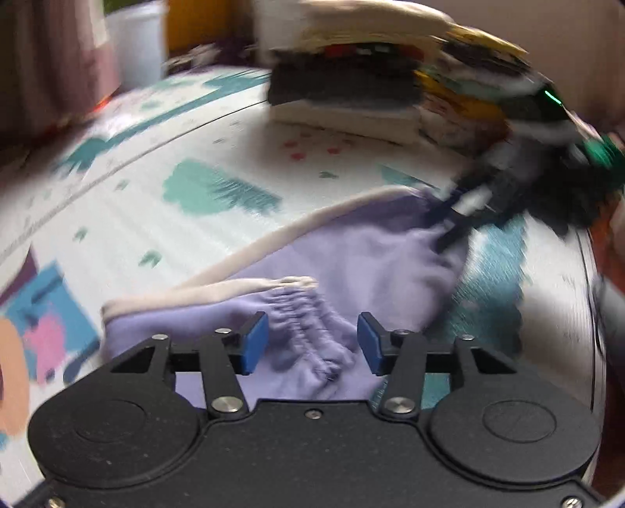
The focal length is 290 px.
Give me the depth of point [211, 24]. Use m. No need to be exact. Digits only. 1.20
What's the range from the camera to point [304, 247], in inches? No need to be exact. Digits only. 11
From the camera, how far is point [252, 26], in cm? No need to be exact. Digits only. 129
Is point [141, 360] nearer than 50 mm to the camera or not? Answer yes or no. no
